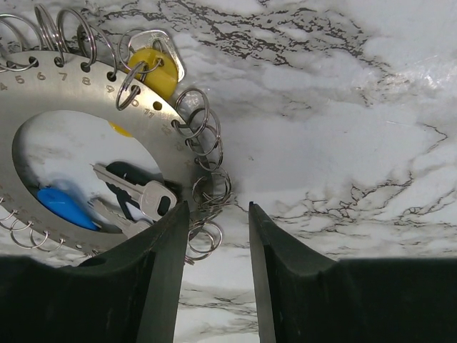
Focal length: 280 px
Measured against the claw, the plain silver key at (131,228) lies left.
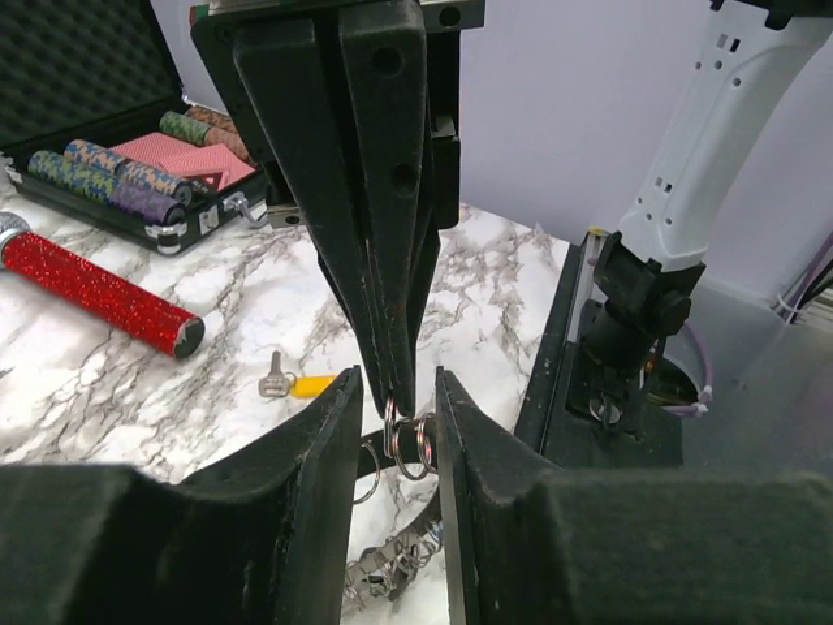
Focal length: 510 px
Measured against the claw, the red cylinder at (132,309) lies left.
